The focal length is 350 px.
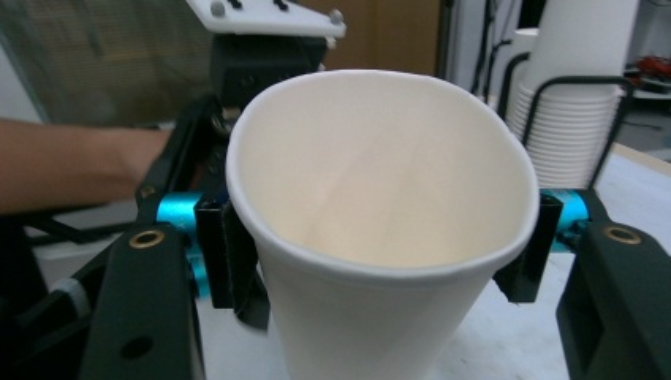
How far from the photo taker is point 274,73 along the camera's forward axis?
16.7 centimetres

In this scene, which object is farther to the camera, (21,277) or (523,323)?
(21,277)

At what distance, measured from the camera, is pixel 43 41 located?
1329 mm

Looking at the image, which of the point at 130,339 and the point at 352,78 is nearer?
the point at 130,339

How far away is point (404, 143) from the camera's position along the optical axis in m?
0.101

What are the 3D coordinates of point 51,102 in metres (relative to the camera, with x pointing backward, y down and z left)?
(-1.441, -0.368, 1.199)

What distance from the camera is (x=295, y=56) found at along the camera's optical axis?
16.8 cm

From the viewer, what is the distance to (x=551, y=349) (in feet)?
0.686

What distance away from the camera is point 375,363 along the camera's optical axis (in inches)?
3.02

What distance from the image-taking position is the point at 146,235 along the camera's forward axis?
2.76 inches

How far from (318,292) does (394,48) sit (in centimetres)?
190.7

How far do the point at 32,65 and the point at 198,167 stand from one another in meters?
1.739

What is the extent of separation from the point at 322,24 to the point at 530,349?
222 mm

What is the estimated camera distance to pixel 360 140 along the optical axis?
4.04 inches

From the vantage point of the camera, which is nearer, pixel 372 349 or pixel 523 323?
pixel 372 349

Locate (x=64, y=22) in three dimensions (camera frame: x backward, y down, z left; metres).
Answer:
(-1.295, -0.631, 1.028)

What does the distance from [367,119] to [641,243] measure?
0.223 ft
